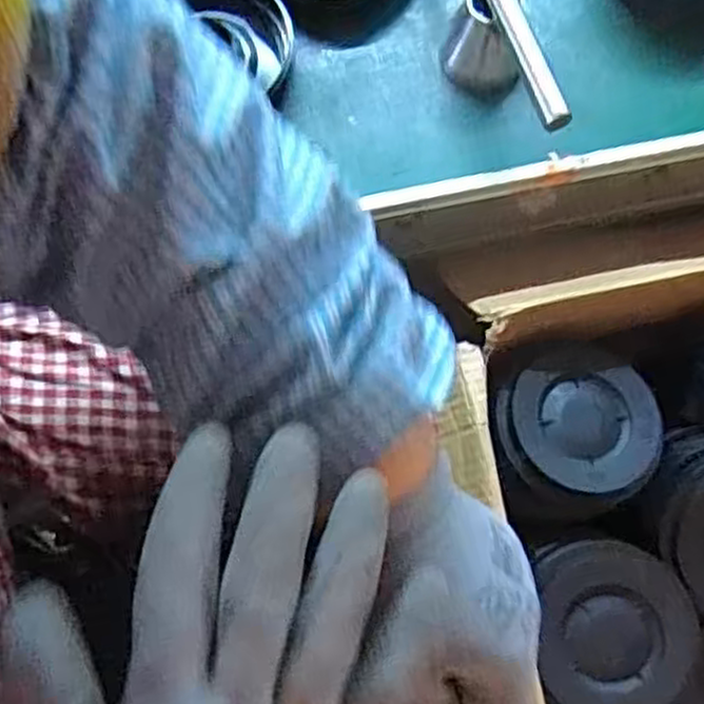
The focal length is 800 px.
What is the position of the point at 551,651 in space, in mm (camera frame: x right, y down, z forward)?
(134, 203, 531)

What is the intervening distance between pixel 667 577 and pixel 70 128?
1.545ft

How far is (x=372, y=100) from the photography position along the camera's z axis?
0.578m

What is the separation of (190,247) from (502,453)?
360 mm

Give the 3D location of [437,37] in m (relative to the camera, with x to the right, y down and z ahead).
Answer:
(0.062, -0.224, 0.587)

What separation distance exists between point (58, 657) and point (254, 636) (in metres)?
0.060

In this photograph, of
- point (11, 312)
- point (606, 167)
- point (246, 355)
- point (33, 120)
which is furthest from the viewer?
point (606, 167)

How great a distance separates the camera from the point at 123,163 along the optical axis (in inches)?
9.71

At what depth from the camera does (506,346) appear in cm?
58.9

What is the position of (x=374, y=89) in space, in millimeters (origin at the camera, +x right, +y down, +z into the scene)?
(16, -185, 579)

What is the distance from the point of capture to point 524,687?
307 millimetres

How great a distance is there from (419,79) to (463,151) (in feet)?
0.208

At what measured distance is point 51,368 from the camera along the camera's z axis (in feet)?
1.314

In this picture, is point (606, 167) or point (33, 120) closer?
point (33, 120)

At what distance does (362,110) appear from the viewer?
57.6cm

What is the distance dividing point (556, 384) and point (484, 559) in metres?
0.295

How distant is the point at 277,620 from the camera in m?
0.237

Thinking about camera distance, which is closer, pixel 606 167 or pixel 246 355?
pixel 246 355

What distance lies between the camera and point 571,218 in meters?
0.709

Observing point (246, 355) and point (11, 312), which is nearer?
point (246, 355)

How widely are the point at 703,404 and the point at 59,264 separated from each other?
503 mm

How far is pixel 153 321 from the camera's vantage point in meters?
0.266

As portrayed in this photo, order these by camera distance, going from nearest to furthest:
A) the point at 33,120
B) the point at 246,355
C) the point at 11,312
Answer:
the point at 33,120, the point at 246,355, the point at 11,312
